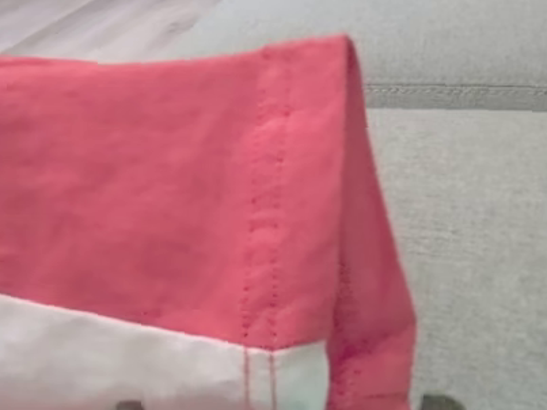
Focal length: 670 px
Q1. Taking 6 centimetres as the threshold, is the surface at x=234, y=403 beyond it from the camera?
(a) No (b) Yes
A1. b

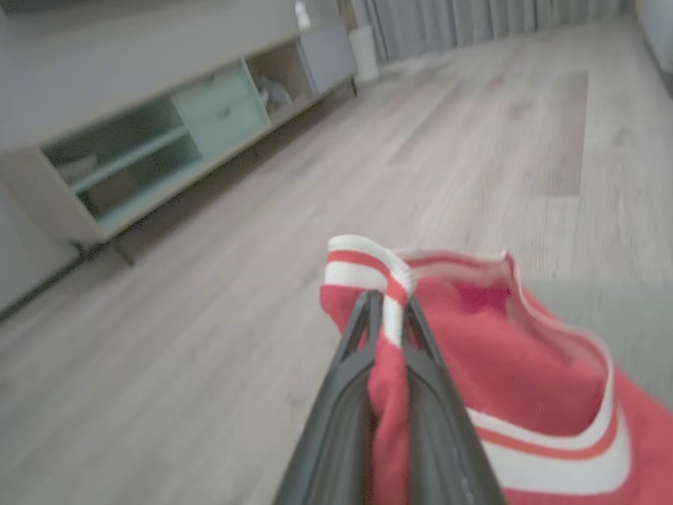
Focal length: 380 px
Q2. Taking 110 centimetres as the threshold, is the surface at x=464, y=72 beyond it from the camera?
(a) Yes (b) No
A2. a

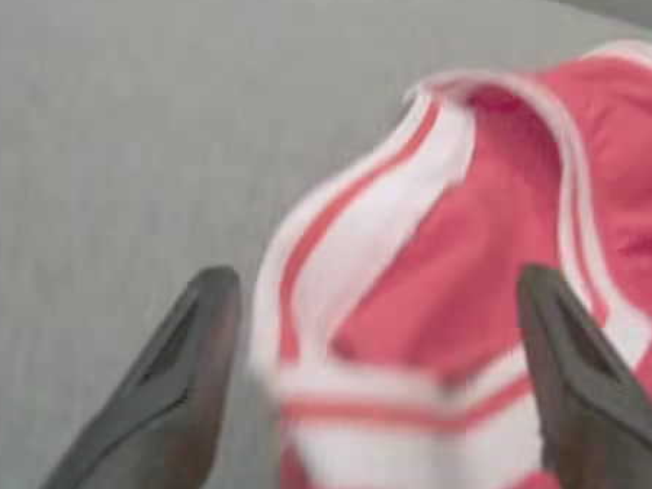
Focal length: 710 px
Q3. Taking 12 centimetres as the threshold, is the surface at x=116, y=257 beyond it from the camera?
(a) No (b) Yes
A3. b

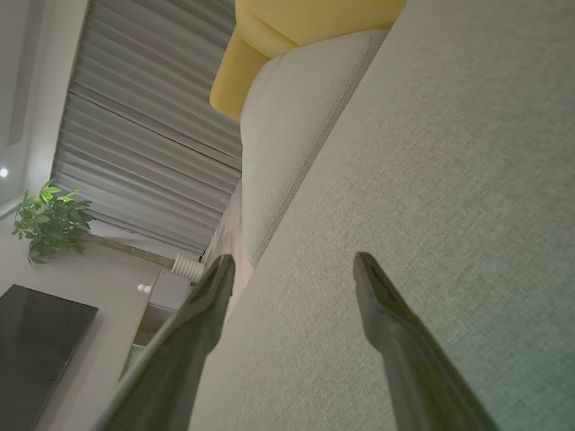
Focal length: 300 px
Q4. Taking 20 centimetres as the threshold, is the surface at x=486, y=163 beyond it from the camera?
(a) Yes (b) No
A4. b

